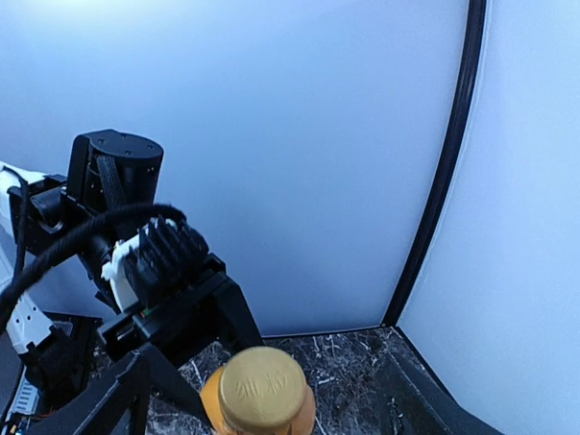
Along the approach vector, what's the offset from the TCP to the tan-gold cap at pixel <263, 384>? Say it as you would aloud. Twenty millimetres.
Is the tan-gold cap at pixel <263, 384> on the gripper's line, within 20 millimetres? No.
